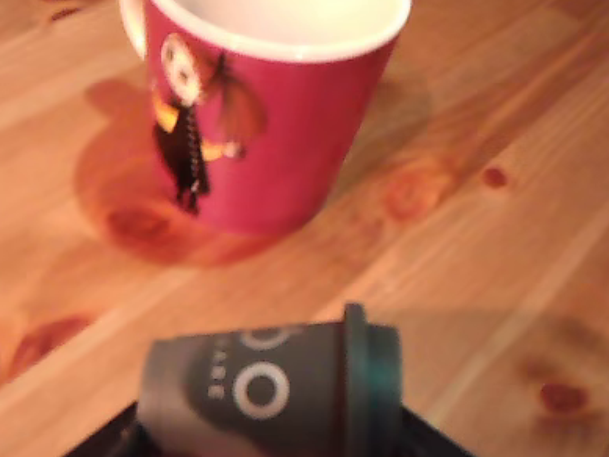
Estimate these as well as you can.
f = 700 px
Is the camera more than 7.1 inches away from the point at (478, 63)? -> yes
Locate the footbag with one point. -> I'd need a view that shows the footbag, and this one doesn't.
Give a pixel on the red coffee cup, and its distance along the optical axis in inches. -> (293, 118), 8.3 inches
